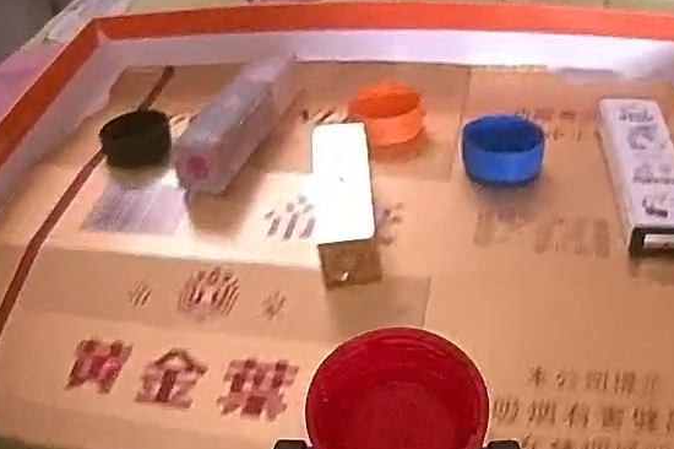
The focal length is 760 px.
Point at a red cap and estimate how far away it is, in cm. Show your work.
Position in the image: (400, 416)
Endpoints: (305, 418), (488, 418)
Apparent span = 488 - 305 = 183 px
Real span ≈ 3.1 cm
Distance = focal length * real span / apparent span = 760 * 3.1 / 183 = 12.9 cm
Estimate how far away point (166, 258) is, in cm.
25.3
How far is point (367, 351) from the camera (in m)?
0.131
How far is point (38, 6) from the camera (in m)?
2.046
